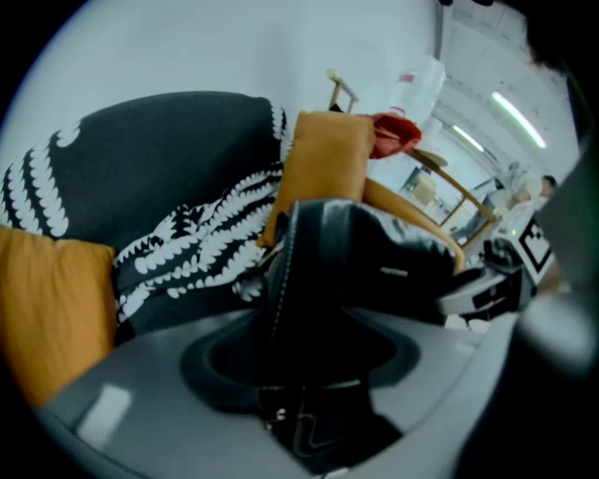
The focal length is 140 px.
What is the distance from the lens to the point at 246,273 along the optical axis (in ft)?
0.769

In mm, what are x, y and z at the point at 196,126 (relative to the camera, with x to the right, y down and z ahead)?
(-203, -221, 190)

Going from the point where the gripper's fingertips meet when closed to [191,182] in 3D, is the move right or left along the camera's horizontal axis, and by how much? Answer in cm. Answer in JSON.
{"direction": "left", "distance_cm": 22.9}

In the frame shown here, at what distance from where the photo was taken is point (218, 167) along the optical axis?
26.2cm

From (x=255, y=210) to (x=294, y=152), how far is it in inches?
6.67

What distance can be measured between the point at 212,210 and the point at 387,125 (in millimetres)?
476

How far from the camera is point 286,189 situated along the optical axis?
0.800 ft

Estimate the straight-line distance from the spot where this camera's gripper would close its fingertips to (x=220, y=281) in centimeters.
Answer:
17.7

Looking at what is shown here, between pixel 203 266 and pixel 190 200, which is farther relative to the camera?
pixel 190 200

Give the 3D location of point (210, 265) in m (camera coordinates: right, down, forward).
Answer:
(-0.157, 0.043, 0.218)

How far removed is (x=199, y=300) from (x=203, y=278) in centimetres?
3.7

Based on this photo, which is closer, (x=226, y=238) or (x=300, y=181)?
(x=300, y=181)

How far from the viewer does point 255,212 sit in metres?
0.338

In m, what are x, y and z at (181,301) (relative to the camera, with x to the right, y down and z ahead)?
(-0.195, 0.099, 0.178)

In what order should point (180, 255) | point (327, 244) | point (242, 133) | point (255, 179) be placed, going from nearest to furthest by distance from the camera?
point (327, 244)
point (180, 255)
point (242, 133)
point (255, 179)

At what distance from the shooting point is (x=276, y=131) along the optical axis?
32.8 cm

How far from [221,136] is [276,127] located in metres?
0.160

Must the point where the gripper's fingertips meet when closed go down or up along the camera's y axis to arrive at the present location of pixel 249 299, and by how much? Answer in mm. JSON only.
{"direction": "down", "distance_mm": 45}

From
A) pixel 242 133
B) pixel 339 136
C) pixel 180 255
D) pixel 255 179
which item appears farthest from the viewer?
pixel 255 179

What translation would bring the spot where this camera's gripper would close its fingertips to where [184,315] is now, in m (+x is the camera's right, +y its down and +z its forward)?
(-0.188, 0.063, 0.057)

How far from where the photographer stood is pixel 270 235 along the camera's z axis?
0.857 ft

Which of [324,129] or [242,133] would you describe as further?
[242,133]

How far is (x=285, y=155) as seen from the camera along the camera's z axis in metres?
0.368

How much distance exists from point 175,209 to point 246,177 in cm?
18.0

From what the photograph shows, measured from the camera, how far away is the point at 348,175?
0.748ft

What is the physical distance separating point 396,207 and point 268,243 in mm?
291

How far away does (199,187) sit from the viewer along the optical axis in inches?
9.82
